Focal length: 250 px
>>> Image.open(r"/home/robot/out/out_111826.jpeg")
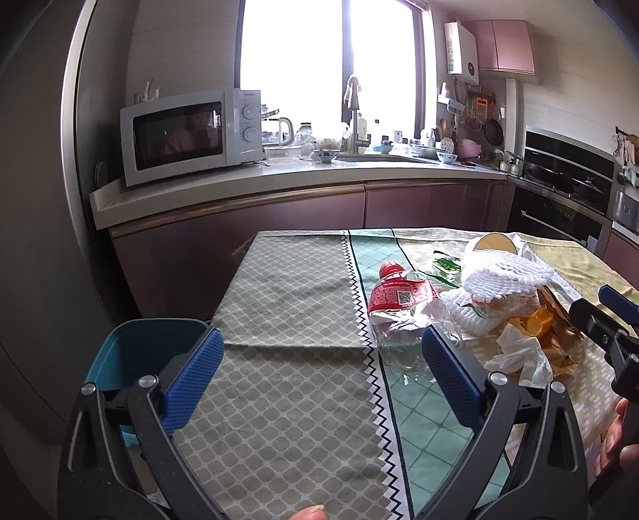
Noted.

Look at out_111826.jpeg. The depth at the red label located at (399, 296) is 22.2cm.
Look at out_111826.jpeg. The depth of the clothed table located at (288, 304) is 26.9cm.
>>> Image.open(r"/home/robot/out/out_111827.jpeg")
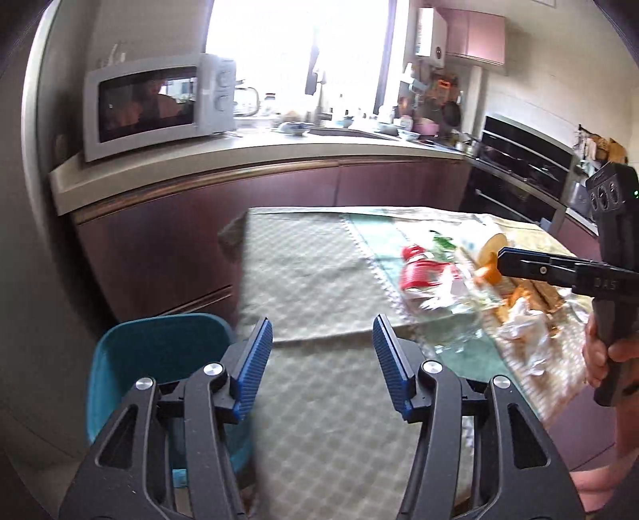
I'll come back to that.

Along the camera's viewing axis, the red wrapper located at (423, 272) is 24.3cm out.
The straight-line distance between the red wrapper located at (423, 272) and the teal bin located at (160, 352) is 34.0cm.
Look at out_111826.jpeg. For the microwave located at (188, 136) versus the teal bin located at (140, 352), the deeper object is the microwave.
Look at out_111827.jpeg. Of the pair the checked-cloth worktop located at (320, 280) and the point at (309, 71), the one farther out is the point at (309, 71).
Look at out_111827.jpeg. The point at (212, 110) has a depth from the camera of 53.4cm.
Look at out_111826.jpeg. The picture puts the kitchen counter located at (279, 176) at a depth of 57.6cm.
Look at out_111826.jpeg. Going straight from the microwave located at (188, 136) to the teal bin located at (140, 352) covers 58.4cm.
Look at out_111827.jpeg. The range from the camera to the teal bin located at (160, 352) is 25.6cm.
